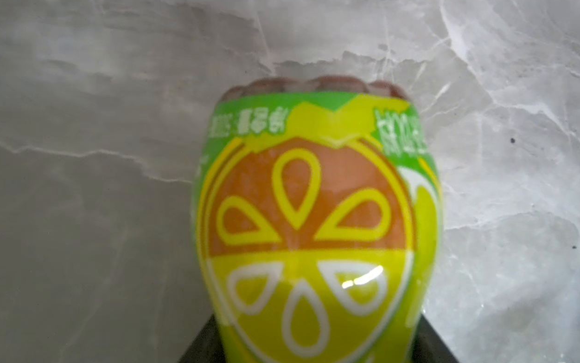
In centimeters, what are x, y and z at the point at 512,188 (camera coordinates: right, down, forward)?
(11.9, 0.3, 15.9)

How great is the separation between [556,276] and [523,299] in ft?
0.09

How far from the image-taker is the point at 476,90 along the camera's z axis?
15.0 cm

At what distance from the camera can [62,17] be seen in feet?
0.35

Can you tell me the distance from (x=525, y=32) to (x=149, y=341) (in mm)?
225

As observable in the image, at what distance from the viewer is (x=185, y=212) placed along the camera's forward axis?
0.392 ft

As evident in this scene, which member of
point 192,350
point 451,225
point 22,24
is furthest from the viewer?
point 451,225

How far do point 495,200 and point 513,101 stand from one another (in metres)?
0.05

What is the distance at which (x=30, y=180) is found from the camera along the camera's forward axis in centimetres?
10.7

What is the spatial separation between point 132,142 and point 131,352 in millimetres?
67

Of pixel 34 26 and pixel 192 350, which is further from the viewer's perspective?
pixel 34 26

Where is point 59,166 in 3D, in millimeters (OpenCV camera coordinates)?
(-75, -5, 109)

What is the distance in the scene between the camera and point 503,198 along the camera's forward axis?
0.16 m

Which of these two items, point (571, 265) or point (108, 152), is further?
point (571, 265)

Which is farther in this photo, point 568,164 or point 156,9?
point 568,164

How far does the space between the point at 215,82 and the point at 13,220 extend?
0.246ft

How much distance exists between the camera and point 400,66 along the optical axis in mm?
138

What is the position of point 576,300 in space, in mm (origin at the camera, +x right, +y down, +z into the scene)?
(165, 64, 174)

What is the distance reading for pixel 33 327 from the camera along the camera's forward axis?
0.11 metres

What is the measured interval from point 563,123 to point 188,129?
204mm

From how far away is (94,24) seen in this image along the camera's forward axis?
0.11 metres

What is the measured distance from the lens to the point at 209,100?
0.12 metres

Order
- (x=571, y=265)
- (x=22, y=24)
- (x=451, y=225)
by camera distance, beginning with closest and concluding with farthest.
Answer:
1. (x=22, y=24)
2. (x=451, y=225)
3. (x=571, y=265)
